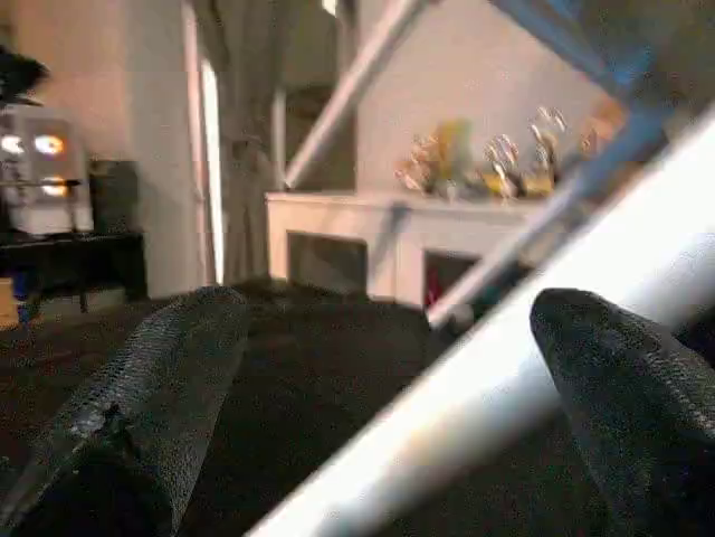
**Question:** Find the depth of the surface at column 689, row 459. (in metres) Use a full sentence.
**Answer:** The camera is separated from the surface at column 689, row 459 by 0.058 m.

